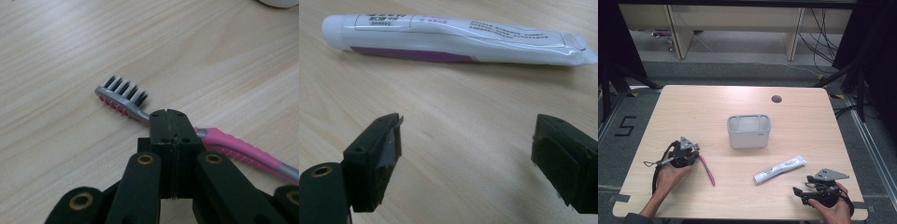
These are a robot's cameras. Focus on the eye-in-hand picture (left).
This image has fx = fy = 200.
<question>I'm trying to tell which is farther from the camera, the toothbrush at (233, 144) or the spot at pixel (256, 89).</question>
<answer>spot at pixel (256, 89)</answer>
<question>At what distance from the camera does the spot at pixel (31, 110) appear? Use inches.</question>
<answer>5.3</answer>
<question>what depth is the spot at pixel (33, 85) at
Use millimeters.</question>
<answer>142</answer>
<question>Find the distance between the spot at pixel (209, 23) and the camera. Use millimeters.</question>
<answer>152</answer>
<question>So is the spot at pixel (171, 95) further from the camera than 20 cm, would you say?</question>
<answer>No</answer>
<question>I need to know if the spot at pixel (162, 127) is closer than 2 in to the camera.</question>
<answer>No</answer>
